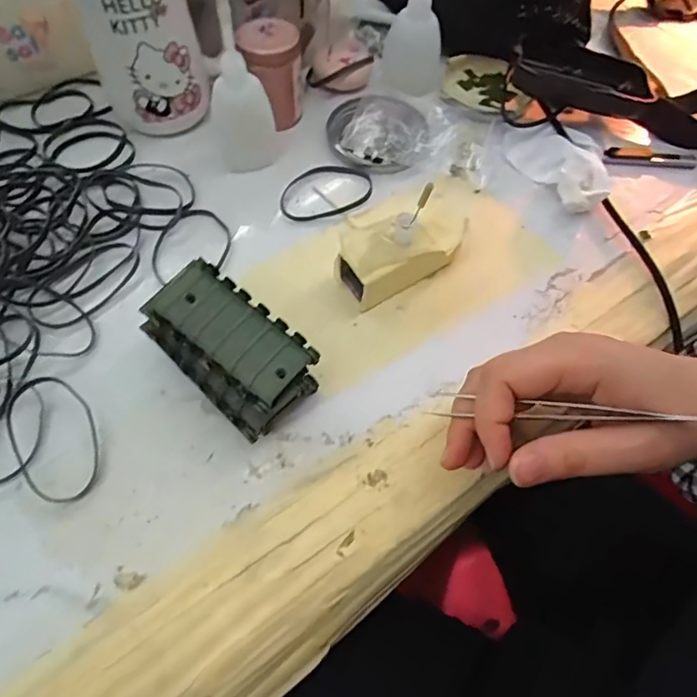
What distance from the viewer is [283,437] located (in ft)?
0.950

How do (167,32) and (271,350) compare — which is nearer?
(271,350)

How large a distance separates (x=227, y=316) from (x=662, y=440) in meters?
0.212

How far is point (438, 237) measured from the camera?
31.9 centimetres

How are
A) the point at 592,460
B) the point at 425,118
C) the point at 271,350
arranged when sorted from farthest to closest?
the point at 425,118, the point at 271,350, the point at 592,460

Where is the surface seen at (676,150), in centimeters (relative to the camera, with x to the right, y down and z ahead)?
(26.4, -16.0, 40.9)

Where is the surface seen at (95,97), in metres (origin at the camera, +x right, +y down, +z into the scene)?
(-0.208, -0.207, 0.419)

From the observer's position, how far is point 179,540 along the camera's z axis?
26.3 centimetres

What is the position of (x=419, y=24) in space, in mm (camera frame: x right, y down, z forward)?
(55, -251, 394)

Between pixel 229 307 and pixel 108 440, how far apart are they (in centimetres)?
10.4

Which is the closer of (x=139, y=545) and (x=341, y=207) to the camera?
(x=139, y=545)

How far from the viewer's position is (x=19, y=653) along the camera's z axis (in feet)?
0.778

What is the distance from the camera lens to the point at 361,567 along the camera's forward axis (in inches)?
10.13

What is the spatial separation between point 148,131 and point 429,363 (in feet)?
0.918

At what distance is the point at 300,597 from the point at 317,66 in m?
0.395

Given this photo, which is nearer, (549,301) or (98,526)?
(98,526)

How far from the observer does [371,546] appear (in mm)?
262

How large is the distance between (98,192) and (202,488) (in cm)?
22.6

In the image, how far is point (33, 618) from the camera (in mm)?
245

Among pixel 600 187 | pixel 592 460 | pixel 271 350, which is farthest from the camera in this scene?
pixel 600 187

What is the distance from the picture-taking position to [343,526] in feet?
0.872

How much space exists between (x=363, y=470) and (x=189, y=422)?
10.4 centimetres

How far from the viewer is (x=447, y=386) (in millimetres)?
306
